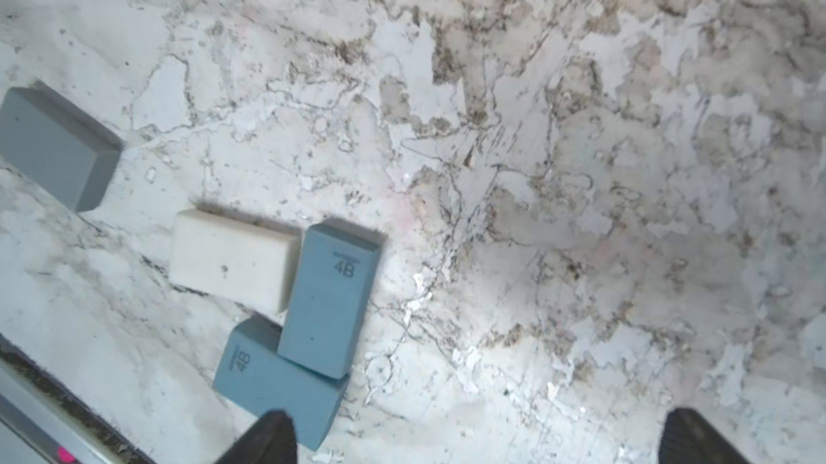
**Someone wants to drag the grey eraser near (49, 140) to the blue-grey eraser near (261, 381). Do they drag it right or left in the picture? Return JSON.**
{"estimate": "right"}

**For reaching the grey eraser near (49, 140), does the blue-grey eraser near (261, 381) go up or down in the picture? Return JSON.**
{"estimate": "up"}

